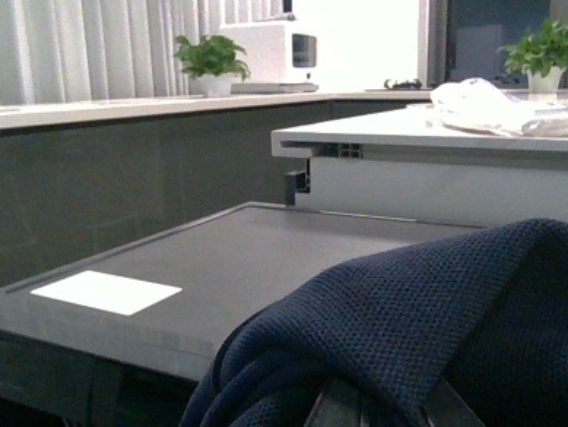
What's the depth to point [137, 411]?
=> 39.6 centimeters.
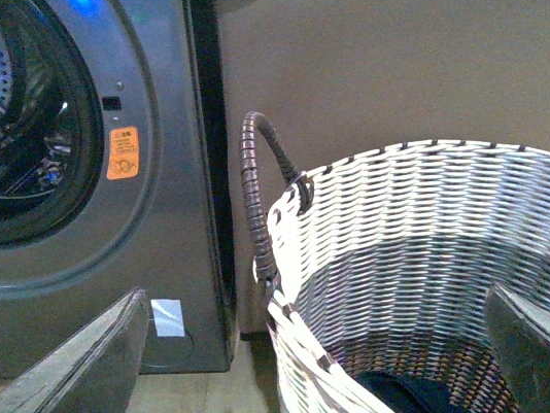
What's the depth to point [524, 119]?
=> 43.5 centimeters.
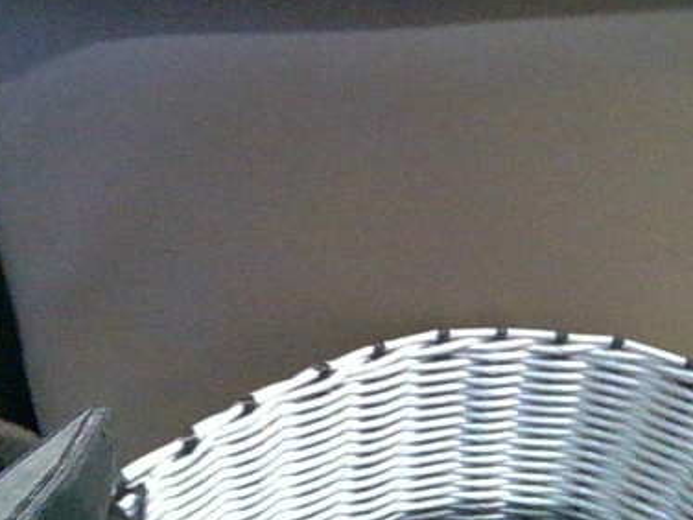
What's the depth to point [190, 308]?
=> 38.5 centimeters.
